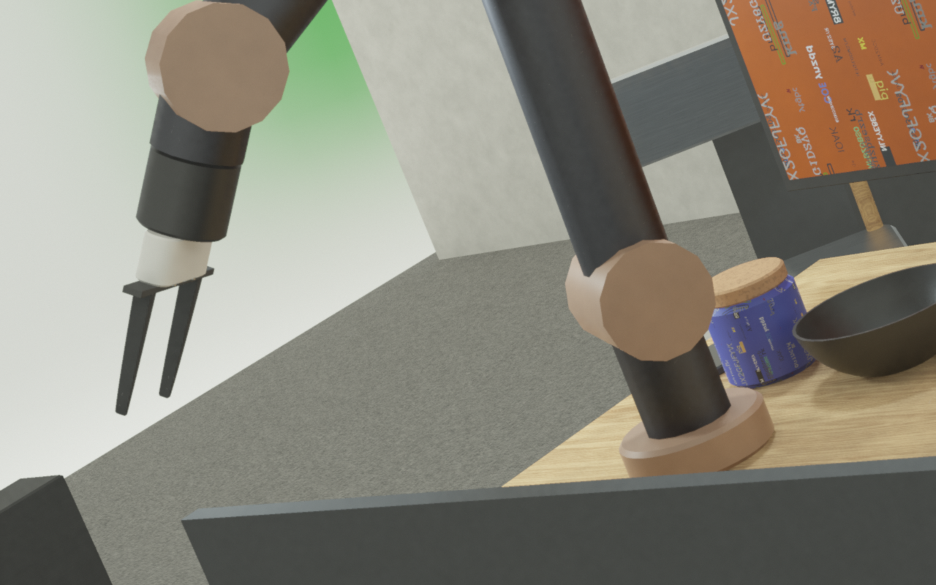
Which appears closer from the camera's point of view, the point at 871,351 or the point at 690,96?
the point at 871,351

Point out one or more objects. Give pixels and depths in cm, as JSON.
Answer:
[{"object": "jar", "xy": [757, 324], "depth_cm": 228.1}]

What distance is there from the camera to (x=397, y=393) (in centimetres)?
650.8

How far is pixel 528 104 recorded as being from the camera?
2.096m

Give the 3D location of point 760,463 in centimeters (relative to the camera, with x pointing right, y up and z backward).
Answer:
(23.7, -13.8, -210.7)

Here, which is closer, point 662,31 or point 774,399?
point 774,399

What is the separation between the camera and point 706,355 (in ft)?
7.035

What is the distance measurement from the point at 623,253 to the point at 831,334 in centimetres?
26.9

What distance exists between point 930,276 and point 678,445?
304mm

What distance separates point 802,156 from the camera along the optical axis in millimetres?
2501

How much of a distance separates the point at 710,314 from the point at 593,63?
0.734 ft

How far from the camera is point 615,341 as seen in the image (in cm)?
209.5

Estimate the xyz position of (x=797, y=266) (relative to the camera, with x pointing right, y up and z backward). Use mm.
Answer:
(539, 43, -4263)

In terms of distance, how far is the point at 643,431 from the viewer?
2.190 metres

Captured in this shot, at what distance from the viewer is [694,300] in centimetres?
210.6

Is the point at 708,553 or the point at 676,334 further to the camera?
the point at 676,334

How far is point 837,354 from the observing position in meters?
2.167

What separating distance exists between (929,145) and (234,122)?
0.725 metres
